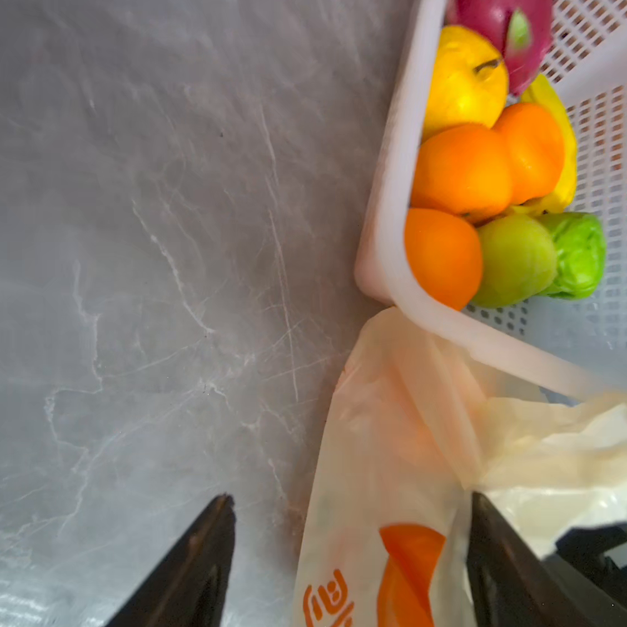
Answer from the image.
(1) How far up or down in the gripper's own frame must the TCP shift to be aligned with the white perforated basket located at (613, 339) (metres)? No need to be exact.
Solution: You'd move 0.07 m down.
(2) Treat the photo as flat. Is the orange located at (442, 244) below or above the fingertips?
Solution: The orange located at (442, 244) appears above the fingertips in the photo.
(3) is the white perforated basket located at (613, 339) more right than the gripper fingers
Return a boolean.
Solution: true
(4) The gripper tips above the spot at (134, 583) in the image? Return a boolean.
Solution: True.
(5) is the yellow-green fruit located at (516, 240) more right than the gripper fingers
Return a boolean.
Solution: true
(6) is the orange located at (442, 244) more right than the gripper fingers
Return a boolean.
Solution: true
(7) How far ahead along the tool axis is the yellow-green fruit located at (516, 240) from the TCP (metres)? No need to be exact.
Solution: Roughly 0.18 m ahead of the tips.
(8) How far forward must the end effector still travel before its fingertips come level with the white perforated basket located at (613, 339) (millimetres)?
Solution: The white perforated basket located at (613, 339): 191 mm.
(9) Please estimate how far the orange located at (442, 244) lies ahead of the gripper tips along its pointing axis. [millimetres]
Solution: 145 mm or so.
